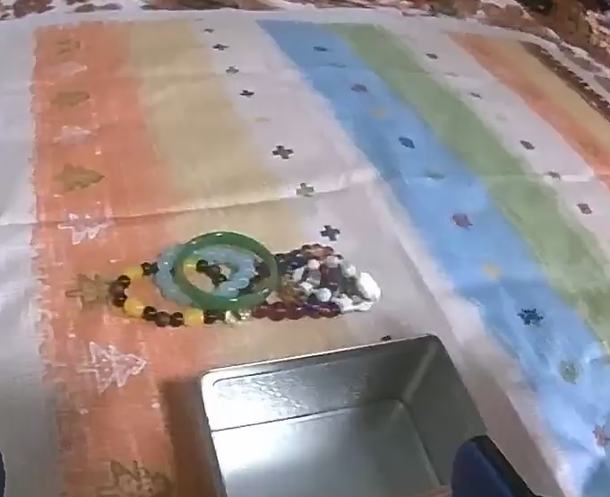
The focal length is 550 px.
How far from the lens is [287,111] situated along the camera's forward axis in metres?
0.586

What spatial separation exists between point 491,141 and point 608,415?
0.369 m

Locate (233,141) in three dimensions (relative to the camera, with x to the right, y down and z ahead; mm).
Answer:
(-68, -105, 529)

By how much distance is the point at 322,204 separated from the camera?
48.2 cm

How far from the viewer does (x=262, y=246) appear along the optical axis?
42.1 cm

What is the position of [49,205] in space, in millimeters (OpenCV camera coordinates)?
(-207, -38, 416)

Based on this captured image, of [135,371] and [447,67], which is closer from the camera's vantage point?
[135,371]

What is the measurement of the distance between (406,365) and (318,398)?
0.055 m

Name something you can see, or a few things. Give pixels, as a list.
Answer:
- green bangle (220, 272)

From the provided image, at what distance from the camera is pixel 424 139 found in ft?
1.968

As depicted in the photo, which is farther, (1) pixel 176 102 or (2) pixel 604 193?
(2) pixel 604 193

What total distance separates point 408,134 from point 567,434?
1.203 ft

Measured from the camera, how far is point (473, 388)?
0.360 metres

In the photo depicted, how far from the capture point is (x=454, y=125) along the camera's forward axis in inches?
25.30

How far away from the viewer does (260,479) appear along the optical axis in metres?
0.292

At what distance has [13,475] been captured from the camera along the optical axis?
0.253m

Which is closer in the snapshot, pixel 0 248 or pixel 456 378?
pixel 456 378

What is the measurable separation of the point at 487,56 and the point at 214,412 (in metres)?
0.792
